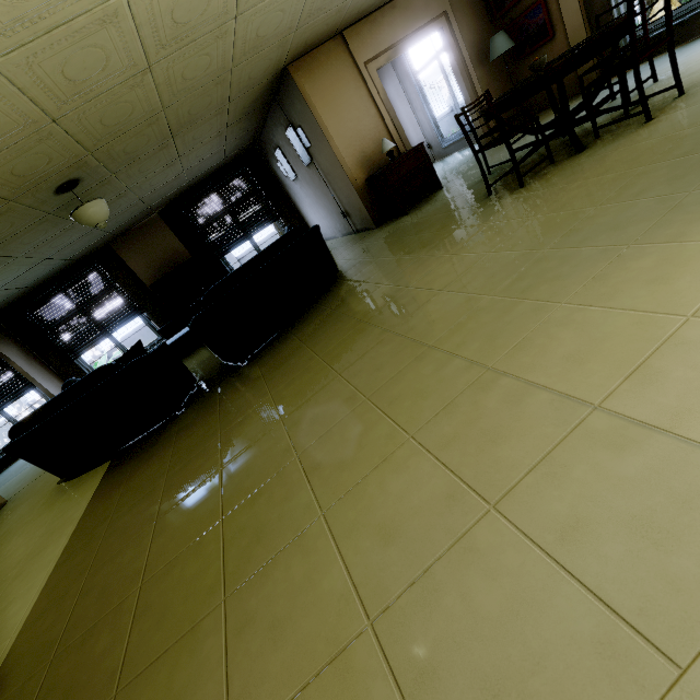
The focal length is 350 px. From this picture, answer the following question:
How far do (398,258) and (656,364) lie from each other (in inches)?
121

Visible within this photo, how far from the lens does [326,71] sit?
5.57m

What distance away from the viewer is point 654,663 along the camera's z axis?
0.68 m

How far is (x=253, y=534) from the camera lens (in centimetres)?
162

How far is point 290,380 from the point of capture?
288 cm

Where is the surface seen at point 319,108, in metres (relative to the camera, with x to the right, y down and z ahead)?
(-0.49, -3.90, 5.66)

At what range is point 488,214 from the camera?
11.3 feet

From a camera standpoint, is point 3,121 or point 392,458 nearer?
point 392,458

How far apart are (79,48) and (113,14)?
0.36 metres

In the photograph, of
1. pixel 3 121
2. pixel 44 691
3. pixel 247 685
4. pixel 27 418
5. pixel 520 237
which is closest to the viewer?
pixel 247 685

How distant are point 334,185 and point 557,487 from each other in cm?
678

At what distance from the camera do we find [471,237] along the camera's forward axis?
3.19 metres

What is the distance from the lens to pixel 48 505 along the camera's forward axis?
12.7ft

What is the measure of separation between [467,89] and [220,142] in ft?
15.6

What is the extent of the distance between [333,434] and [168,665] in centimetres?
110

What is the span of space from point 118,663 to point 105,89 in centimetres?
430

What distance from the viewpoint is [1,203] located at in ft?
12.7

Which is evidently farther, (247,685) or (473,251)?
(473,251)

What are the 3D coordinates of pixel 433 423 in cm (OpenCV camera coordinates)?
(37, 33, 154)

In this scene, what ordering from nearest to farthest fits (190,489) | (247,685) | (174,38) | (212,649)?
(247,685) < (212,649) < (190,489) < (174,38)

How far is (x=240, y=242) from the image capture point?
9.25 m

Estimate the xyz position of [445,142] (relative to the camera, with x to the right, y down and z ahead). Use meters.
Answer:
(2.47, -5.36, 9.05)

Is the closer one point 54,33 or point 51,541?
point 54,33
